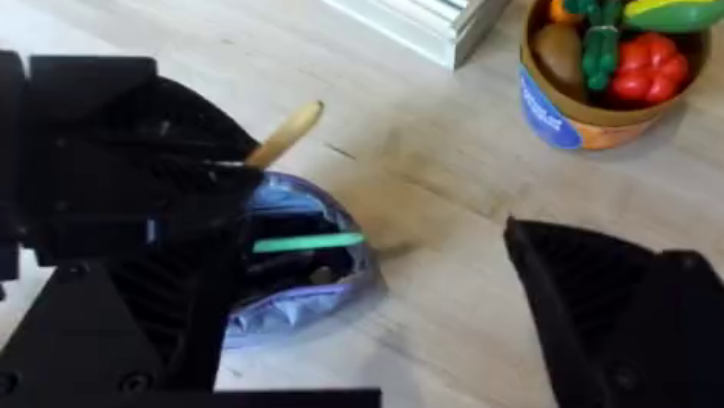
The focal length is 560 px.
Question: Estimate how far point (703, 49) lies from point (480, 94) in the physical scene. No need to be exact.
Answer: 18 centimeters

Question: Find the real distance, not the image one, between point (508, 347) and the green pen located at (309, 241). No need to be exact.
Answer: 18 centimeters

Question: Tell me the distance between point (428, 227) and point (240, 63). No need to be exact.
Answer: 25 centimeters

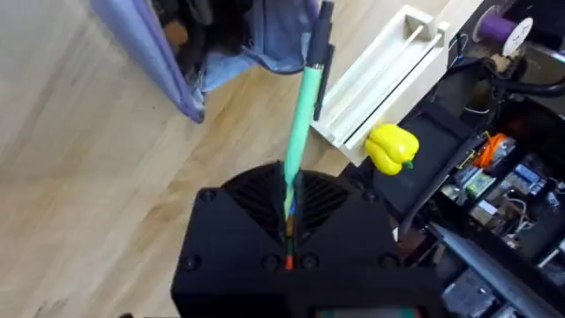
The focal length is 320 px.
Question: Estimate how far the yellow toy pepper located at (392, 147) lies from the bag located at (151, 53) in the physical scene. No need to be exact.
Answer: 30 centimeters

Question: Find the real distance, not the image one, between point (535, 258) and the white tray located at (387, 79). No need to be exact.
Answer: 364 centimeters

Question: Tell me the distance between point (154, 154) and point (225, 144). No need to be exact.
Answer: 8 centimeters

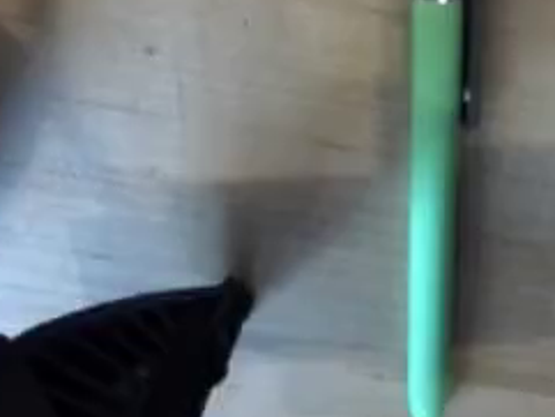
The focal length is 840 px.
Question: Estimate how far the green pen located at (431, 201) lies from point (113, 58) in the physical scene. No need to be exact.
Answer: 7 centimeters

Question: Find the real distance, not the image one, between point (127, 157) and point (378, 339). No need to be exact.
Answer: 8 centimeters

Question: Tell me the distance between point (77, 49) and point (454, 226). No need to be exact.
Answer: 9 centimeters

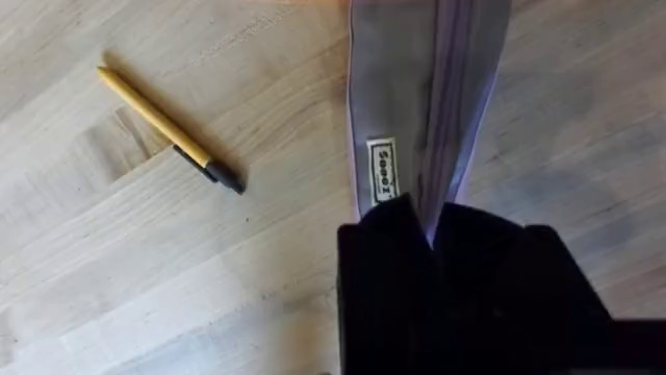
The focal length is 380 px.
Question: Estimate how far point (602, 170) lies from the small white label located at (384, 172) in the physical scene. No need to be exact.
Answer: 16 centimeters

Question: Find the real distance, not the image one, between point (116, 57) and the yellow pen located at (169, 129). No need to be exact.
Answer: 7 centimeters

Question: Tell me the distance between point (269, 114) and point (79, 344). No need to be exact.
Answer: 27 centimeters

